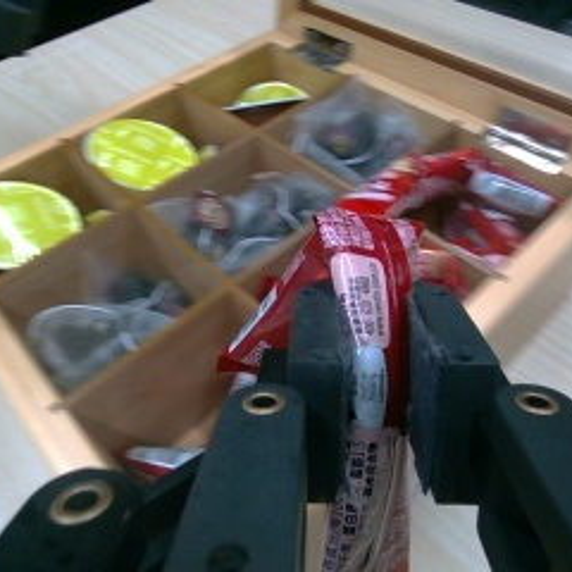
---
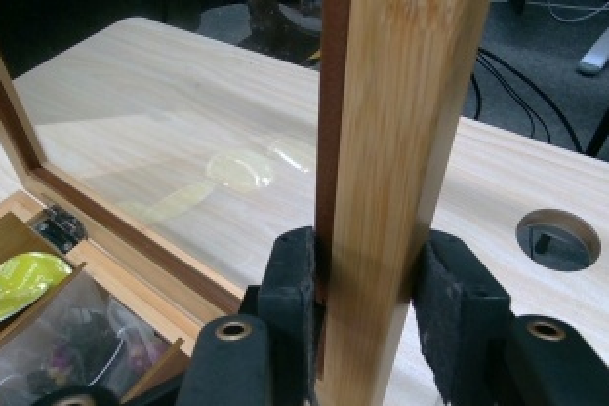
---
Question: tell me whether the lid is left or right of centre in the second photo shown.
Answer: Left

